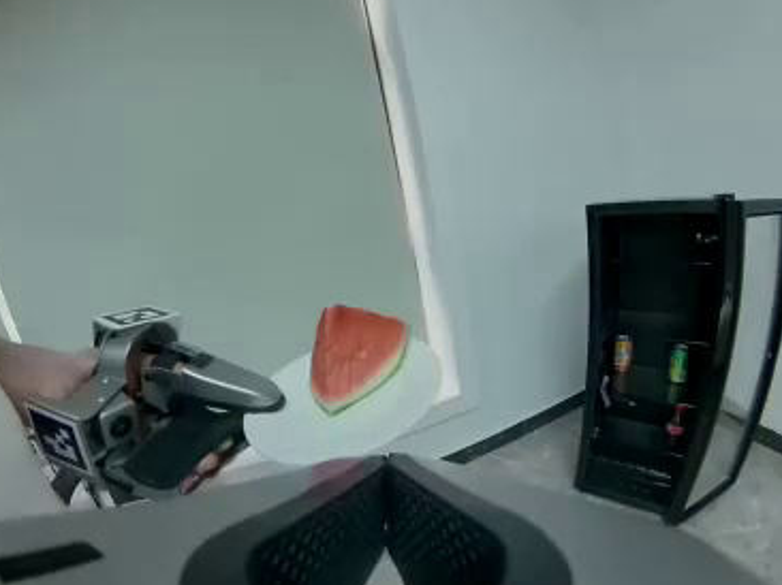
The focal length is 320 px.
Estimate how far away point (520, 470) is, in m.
1.302
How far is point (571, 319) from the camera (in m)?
1.415
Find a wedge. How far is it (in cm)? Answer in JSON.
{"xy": [357, 353], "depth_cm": 22.6}
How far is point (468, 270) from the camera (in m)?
1.185
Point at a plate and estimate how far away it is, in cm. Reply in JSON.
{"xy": [394, 396], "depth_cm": 21.3}
